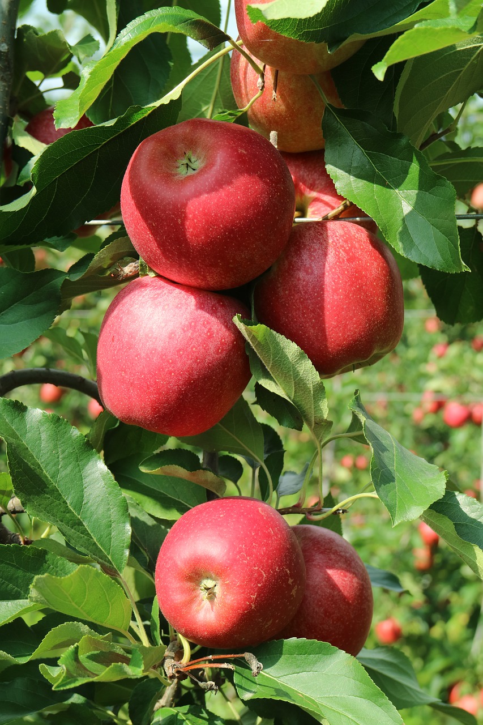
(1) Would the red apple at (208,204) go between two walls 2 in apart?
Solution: Nope.
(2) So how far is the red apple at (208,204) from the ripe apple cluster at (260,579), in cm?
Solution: I'd say 17.2 cm.
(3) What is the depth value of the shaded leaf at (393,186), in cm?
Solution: The camera is 51.3 cm from the shaded leaf at (393,186).
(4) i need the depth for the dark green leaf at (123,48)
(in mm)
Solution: 475 mm, roughly.
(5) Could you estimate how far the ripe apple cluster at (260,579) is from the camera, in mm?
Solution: Around 481 mm.
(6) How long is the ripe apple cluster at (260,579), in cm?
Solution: About 10.1 cm.
